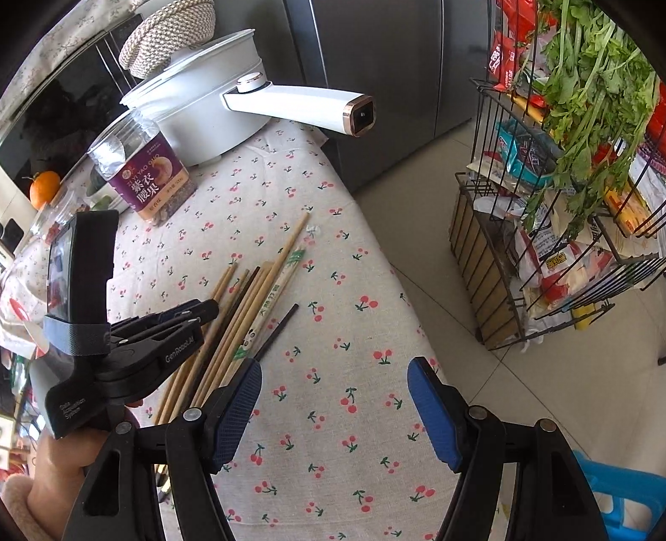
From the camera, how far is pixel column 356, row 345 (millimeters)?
~189 millimeters

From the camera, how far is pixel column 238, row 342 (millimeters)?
~204 millimeters

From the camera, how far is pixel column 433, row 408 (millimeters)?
~76 millimeters

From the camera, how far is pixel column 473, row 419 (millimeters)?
~63 millimeters

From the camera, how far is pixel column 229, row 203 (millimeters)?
~301 millimeters

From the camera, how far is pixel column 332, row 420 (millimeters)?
~163 millimeters

